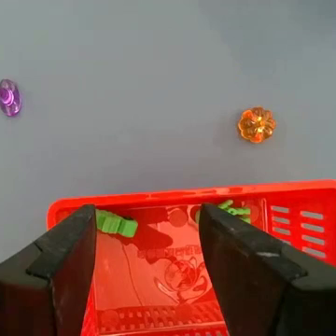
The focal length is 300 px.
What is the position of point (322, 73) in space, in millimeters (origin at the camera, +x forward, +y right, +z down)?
(234, 109, -67)

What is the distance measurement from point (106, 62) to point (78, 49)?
0.021 meters

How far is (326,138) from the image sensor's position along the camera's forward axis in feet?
0.769

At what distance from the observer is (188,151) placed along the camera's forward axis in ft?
0.705

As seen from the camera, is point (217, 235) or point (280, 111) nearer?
point (217, 235)

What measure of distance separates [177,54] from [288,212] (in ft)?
0.417

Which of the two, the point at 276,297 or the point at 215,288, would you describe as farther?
the point at 215,288

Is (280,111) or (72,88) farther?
(280,111)

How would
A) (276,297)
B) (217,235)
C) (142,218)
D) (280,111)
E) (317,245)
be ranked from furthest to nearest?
(280,111) > (142,218) > (317,245) > (217,235) > (276,297)

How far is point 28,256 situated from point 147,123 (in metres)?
0.157

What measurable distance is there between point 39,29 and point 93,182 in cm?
11.1

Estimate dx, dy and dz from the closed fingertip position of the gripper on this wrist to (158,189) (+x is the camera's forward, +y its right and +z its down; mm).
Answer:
(101, -1, -3)

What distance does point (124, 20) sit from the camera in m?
0.206

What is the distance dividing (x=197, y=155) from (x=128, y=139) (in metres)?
0.049

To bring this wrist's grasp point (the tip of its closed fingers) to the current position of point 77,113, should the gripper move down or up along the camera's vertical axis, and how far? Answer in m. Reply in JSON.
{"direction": "up", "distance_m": 0.056}

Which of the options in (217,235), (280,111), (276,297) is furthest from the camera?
(280,111)

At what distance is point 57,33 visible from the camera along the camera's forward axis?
197 mm

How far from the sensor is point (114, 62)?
20.5cm

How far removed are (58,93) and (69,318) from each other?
0.166 metres

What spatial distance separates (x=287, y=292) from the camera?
0.065 m

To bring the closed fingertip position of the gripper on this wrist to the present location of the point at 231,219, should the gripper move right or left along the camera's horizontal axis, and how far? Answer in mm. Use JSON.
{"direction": "right", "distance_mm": 25}

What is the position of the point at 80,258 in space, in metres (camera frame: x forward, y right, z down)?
(0.072, -0.022, 0.022)

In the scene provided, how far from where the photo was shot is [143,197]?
14.8 centimetres

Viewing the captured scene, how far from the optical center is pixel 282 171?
0.228m

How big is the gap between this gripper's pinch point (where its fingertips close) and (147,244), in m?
0.100

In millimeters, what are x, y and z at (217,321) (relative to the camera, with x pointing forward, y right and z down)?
(211, 32, 104)

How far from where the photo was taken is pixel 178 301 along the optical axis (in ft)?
0.682
